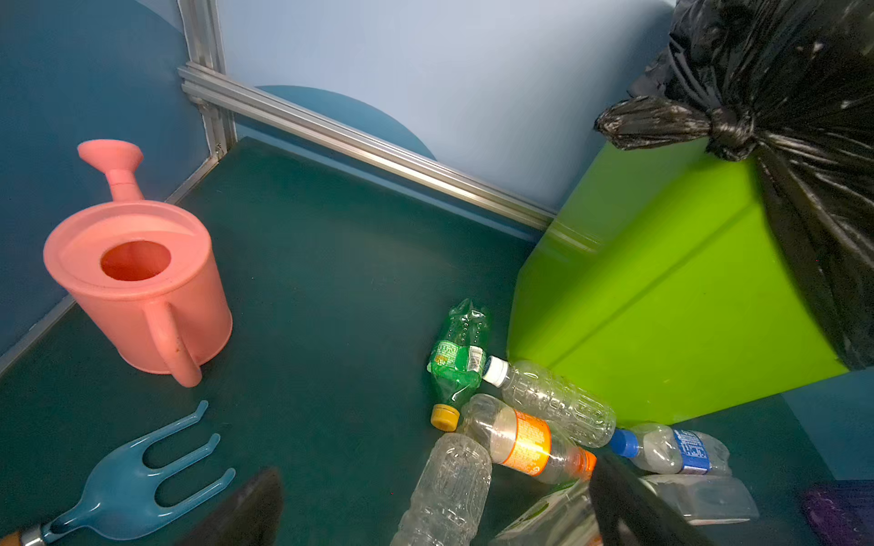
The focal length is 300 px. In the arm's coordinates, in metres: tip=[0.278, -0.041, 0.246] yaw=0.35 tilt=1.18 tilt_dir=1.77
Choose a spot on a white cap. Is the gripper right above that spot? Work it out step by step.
White cap: at (499, 366)
Where the gripper would land: (334, 540)
Offset right in the image ≈ 0.160 m
Offset up in the image ≈ 0.156 m
Image right, in the arm's axes = (cos(yaw), sin(yaw)) = (cos(0.35), sin(0.35)) = (0.939, 0.343)
Image up, in the arm's axes = (-sin(yaw), cos(yaw)) = (-0.343, 0.939)
Move = offset right * image right + offset up * image up = 0.160 * (0.939, 0.343) + 0.156 * (-0.343, 0.939) = (0.097, 0.201) m
New position = tip + move = (0.278, -0.041) + (0.097, 0.201) = (0.375, 0.160) m
Distance to move = sqrt(0.097^2 + 0.201^2) = 0.223 m
Lined up (within 0.02 m)? 0.223 >= 0.02, so no
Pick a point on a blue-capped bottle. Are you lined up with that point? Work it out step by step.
Blue-capped bottle: at (663, 450)
Where the gripper would land: (334, 540)
Offset right in the image ≈ 0.378 m
Offset up in the image ≈ 0.085 m
Image right, in the arm's axes = (cos(yaw), sin(yaw)) = (cos(0.35), sin(0.35)) = (0.939, 0.343)
Image up, in the arm's axes = (-sin(yaw), cos(yaw)) = (-0.343, 0.939)
Move = offset right * image right + offset up * image up = 0.378 * (0.939, 0.343) + 0.085 * (-0.343, 0.939) = (0.326, 0.209) m
New position = tip + move = (0.278, -0.041) + (0.326, 0.209) = (0.604, 0.168) m
Distance to move = sqrt(0.326^2 + 0.209^2) = 0.387 m
Lined up (within 0.02 m)? 0.387 >= 0.02, so no
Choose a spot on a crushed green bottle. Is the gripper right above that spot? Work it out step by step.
Crushed green bottle: at (456, 361)
Where the gripper would land: (334, 540)
Offset right in the image ≈ 0.110 m
Offset up in the image ≈ 0.161 m
Image right, in the arm's axes = (cos(yaw), sin(yaw)) = (cos(0.35), sin(0.35)) = (0.939, 0.343)
Image up, in the arm's axes = (-sin(yaw), cos(yaw)) = (-0.343, 0.939)
Move = offset right * image right + offset up * image up = 0.110 * (0.939, 0.343) + 0.161 * (-0.343, 0.939) = (0.048, 0.189) m
New position = tip + move = (0.278, -0.041) + (0.048, 0.189) = (0.326, 0.148) m
Distance to move = sqrt(0.048^2 + 0.189^2) = 0.195 m
Lined up (within 0.02 m)? 0.195 >= 0.02, so no
